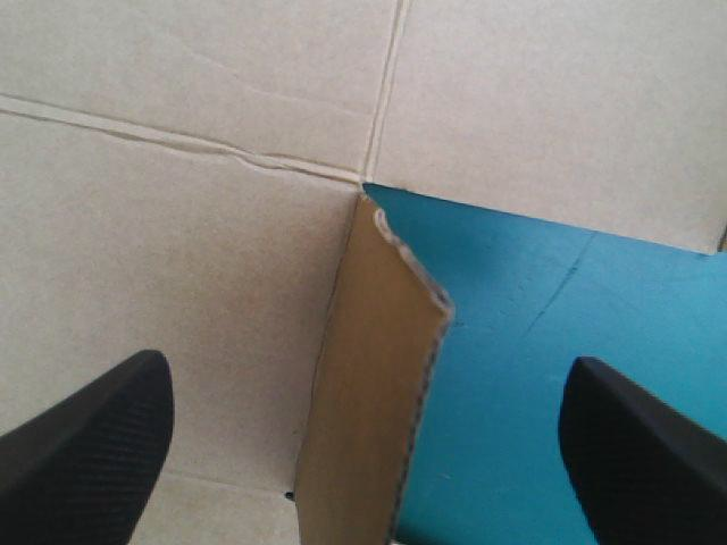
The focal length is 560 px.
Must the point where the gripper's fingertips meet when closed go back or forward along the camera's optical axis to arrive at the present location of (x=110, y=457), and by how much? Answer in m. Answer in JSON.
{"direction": "back", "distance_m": 0.027}

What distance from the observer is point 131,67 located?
0.147 meters

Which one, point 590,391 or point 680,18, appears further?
point 680,18

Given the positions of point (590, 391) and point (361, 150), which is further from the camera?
point (361, 150)

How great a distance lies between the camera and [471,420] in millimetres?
178

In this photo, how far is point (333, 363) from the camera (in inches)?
6.15

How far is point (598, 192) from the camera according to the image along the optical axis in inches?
6.12

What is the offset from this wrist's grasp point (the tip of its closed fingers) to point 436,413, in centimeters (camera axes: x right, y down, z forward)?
(2.2, 2.1, 5.5)

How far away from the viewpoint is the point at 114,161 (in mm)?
154

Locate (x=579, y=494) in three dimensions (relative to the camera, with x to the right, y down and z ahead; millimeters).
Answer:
(44, 50, 113)

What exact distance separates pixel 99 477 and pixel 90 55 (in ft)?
0.348

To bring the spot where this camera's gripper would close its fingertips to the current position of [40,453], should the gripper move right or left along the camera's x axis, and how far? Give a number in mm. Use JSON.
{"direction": "left", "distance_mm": 46}

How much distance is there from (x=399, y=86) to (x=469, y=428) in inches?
4.23

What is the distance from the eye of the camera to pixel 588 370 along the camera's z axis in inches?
4.35

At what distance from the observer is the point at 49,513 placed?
0.253 feet

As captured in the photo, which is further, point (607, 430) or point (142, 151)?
point (142, 151)

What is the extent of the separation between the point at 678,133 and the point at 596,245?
36mm

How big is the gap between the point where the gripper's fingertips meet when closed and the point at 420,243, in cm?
5.3

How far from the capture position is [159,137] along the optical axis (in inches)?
5.99

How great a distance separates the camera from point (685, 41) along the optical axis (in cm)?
14.4

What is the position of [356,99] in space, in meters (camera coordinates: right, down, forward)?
(-0.002, -0.039, 0.148)

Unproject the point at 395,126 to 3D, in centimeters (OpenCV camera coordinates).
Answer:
(0.9, -3.2, 15.1)

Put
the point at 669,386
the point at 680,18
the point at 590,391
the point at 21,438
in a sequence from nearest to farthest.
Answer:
the point at 21,438
the point at 590,391
the point at 680,18
the point at 669,386

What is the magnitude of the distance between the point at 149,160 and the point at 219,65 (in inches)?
1.28

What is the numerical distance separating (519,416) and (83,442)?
5.17 inches

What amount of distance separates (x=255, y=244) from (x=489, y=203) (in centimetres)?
6.7

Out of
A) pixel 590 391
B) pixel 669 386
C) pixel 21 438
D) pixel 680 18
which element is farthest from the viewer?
pixel 669 386
